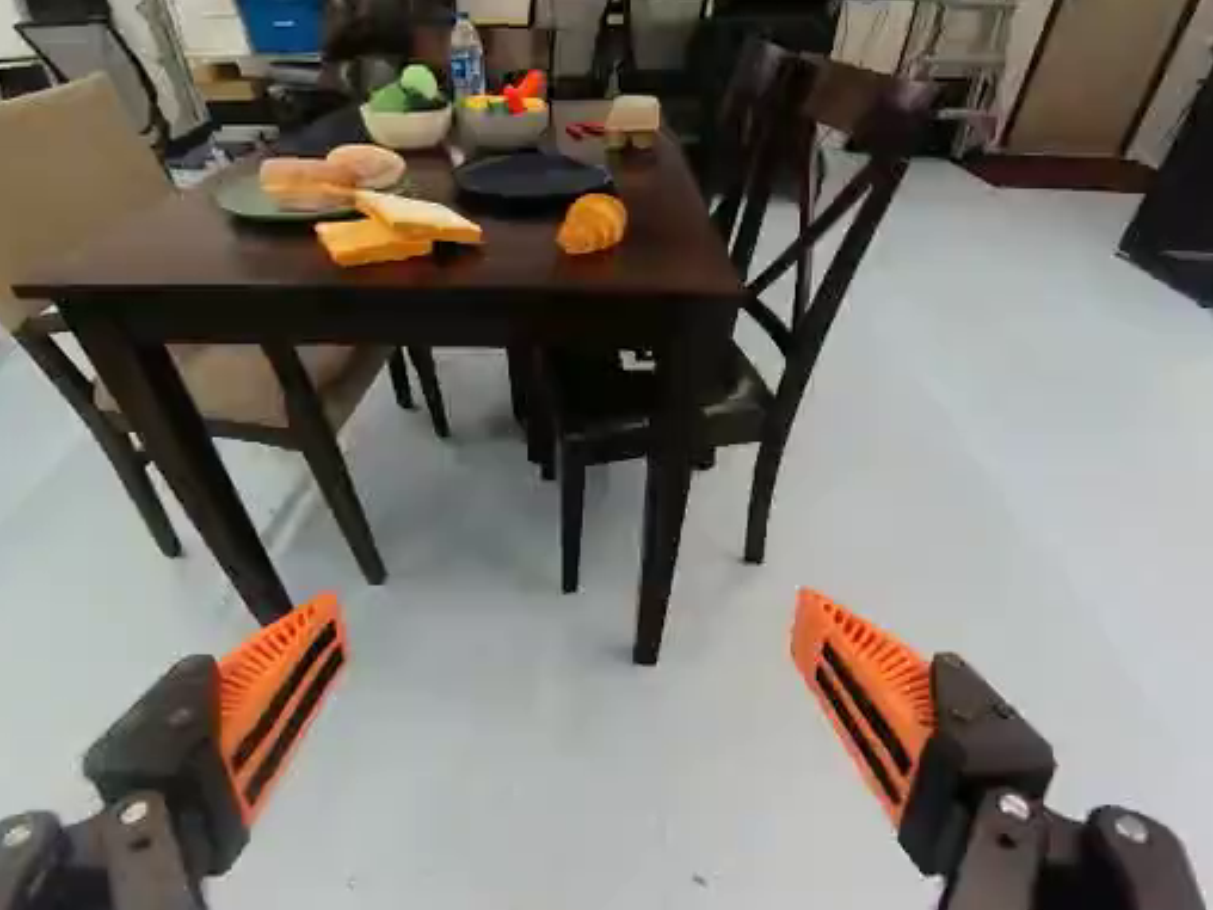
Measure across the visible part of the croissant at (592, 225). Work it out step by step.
True size ≈ 8.1 cm
Endpoints: (559, 225), (626, 225)
Size in pixels = 626 - 559 = 67 px
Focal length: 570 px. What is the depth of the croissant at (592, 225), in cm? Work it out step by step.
Distance from the camera = focal length · true size / size in pixels = 570 · 8.1 / 67 = 68.9 cm
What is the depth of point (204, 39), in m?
3.270
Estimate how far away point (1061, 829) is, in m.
0.105
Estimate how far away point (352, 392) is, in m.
1.009
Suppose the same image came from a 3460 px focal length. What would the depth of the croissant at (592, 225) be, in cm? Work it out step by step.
Distance from the camera = focal length · true size / size in pixels = 3460 · 8.1 / 67 = 418.3 cm
